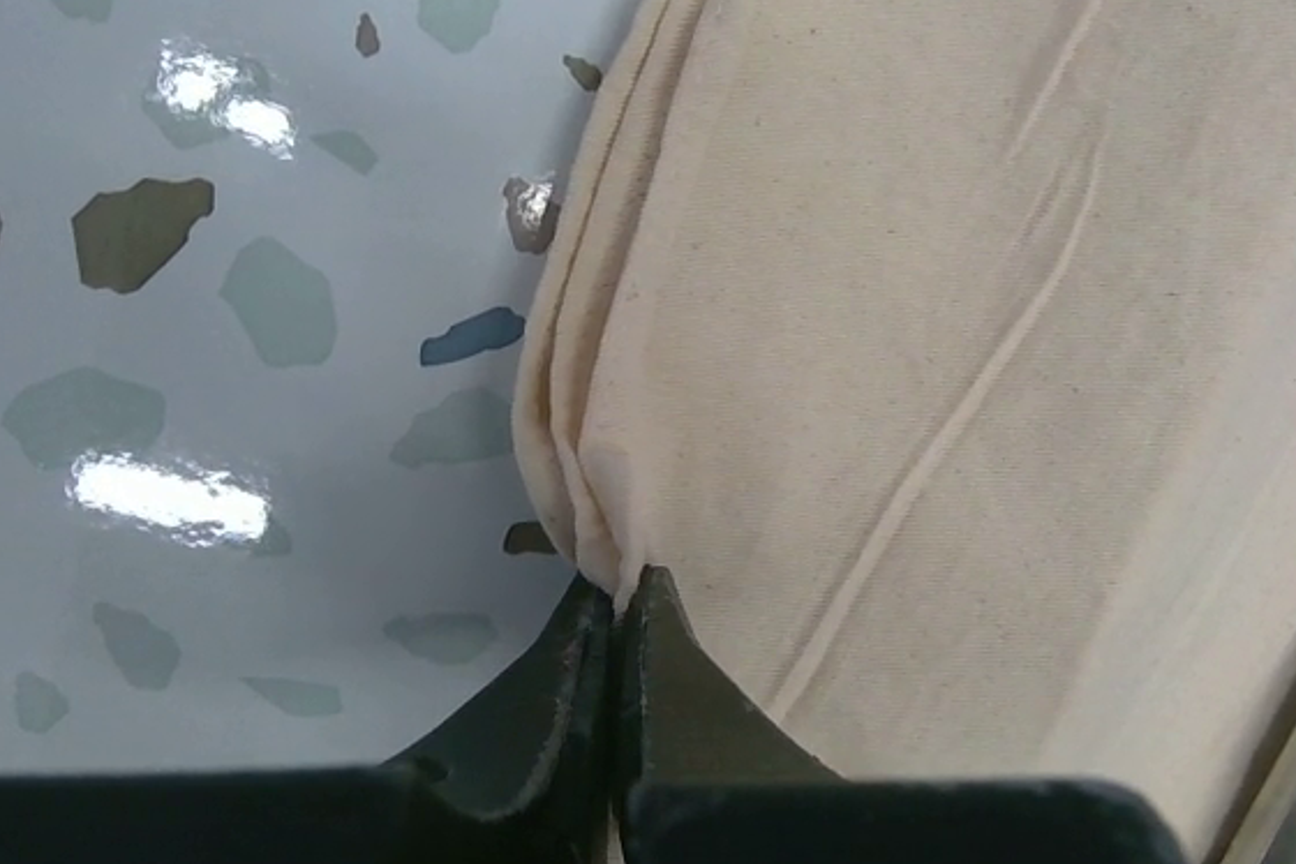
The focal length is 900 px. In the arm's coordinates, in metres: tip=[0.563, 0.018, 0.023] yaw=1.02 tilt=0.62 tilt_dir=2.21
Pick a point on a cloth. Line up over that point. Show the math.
Cloth: at (966, 331)
Where the gripper would land: (629, 571)
Offset right in the picture ≈ 0.057 m
Offset up in the picture ≈ 0.039 m
Picture right, in the arm's axes = (cos(yaw), sin(yaw)) = (cos(1.02), sin(1.02)) = (0.523, 0.852)
Picture up, in the arm's axes = (-sin(yaw), cos(yaw)) = (-0.852, 0.523)
Move = offset right · picture right + offset up · picture up = 0.057 · (0.523, 0.852) + 0.039 · (-0.852, 0.523) = (-0.003, 0.069) m
Goal = tip + move = (0.563, 0.018) + (-0.003, 0.069) = (0.560, 0.087) m
Length of the move = √((-0.003)² + 0.069²) = 0.069 m
Already lined up (within 0.02 m)? 0.069 ≥ 0.02, so no
